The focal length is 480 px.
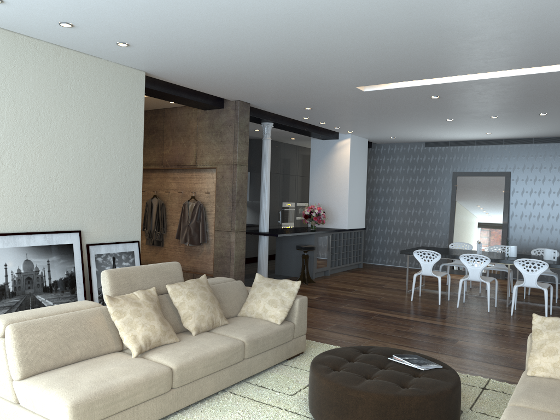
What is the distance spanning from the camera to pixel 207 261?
7.73m

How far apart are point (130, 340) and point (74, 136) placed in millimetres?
2557

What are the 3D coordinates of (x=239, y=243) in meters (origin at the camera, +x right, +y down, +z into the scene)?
(-0.62, 0.50, 7.37)

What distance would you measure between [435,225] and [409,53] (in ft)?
23.6

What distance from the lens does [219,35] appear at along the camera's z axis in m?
4.39

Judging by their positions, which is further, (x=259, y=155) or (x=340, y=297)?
(x=259, y=155)

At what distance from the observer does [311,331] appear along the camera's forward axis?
5.69 metres

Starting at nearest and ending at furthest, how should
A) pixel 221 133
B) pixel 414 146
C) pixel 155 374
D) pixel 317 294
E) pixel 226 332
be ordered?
1. pixel 155 374
2. pixel 226 332
3. pixel 221 133
4. pixel 317 294
5. pixel 414 146

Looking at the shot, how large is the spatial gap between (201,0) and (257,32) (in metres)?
0.76

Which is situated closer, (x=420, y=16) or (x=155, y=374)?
(x=155, y=374)

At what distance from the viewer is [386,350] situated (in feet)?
12.6

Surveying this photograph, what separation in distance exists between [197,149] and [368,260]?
6.13 m

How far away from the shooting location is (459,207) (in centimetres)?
1089

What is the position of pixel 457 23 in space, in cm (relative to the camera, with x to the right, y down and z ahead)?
(143, -151, 392)

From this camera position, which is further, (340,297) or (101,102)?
(340,297)

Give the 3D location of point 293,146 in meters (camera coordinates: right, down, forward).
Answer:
(0.35, -1.68, 12.78)

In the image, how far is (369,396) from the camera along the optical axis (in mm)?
2991

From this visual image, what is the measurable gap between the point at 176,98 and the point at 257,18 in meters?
3.07

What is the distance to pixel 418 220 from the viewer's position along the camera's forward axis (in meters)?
11.5

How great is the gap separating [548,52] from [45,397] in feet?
16.3

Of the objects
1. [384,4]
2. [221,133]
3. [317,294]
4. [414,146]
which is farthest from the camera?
[414,146]

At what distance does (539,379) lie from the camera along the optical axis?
10.6 ft

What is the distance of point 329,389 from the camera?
10.4 ft
